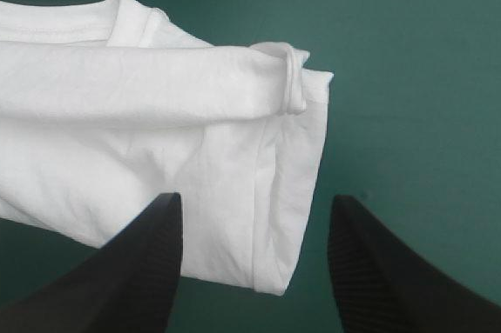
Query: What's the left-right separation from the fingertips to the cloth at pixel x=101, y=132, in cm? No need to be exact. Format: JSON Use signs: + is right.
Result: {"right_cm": -9}
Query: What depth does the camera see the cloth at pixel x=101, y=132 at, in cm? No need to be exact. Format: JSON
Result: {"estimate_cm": 27}
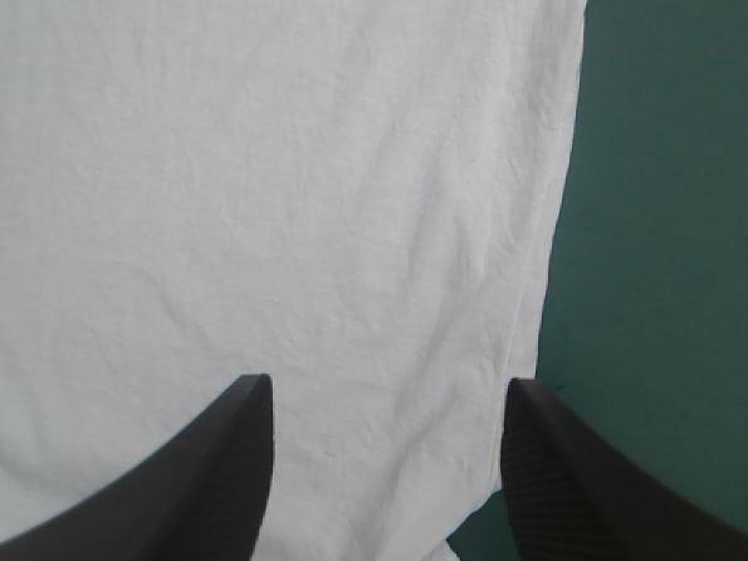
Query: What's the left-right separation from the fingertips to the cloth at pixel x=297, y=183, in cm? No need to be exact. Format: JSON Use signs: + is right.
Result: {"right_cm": -4}
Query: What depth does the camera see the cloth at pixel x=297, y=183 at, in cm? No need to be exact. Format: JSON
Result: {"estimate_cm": 31}
